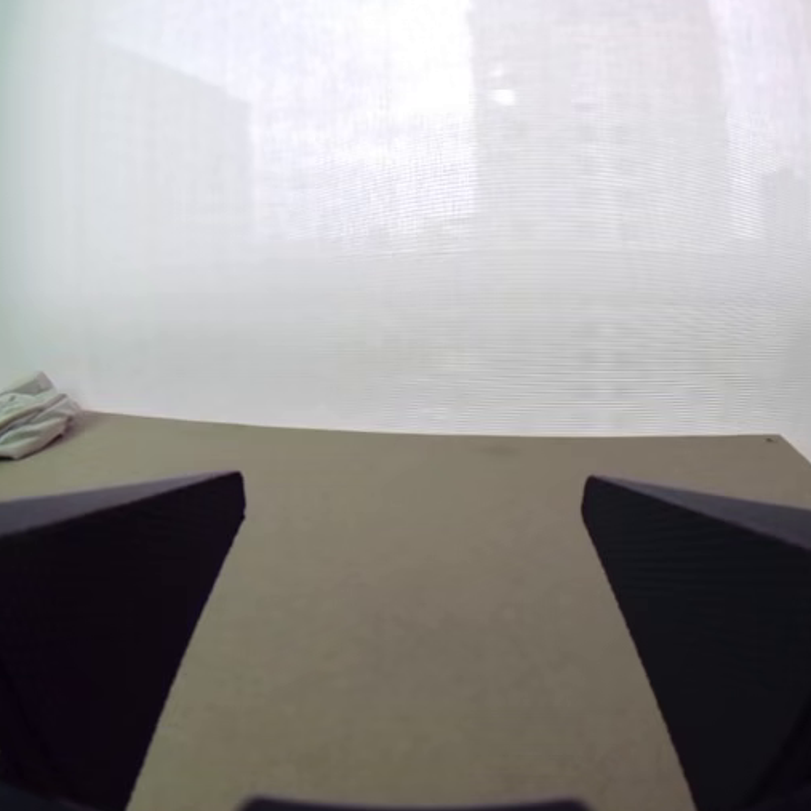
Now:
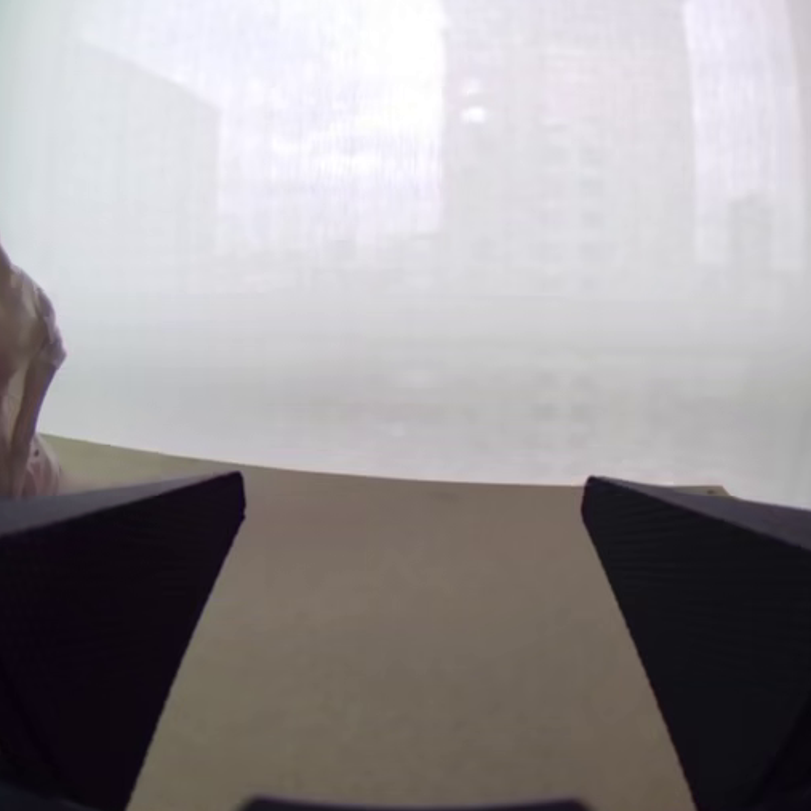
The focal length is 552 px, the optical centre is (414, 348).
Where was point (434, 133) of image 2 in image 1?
[466, 116]
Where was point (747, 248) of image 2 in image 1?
[786, 220]
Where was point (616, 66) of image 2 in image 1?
[643, 43]
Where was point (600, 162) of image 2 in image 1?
[634, 138]
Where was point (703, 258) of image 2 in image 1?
[742, 231]
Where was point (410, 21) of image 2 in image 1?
[435, 8]
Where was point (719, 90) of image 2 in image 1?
[746, 62]
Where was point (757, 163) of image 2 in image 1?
[789, 134]
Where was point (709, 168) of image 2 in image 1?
[742, 140]
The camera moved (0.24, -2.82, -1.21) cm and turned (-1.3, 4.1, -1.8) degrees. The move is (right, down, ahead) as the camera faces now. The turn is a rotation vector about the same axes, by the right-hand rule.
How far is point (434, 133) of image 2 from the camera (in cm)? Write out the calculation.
Same point in image 1: (466, 116)
Lens distortion: too large to triangulate
Depth ≈ 57.0 cm
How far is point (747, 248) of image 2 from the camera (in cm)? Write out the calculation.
Same point in image 1: (786, 220)
Lens distortion: too large to triangulate
Depth ≈ 54.8 cm
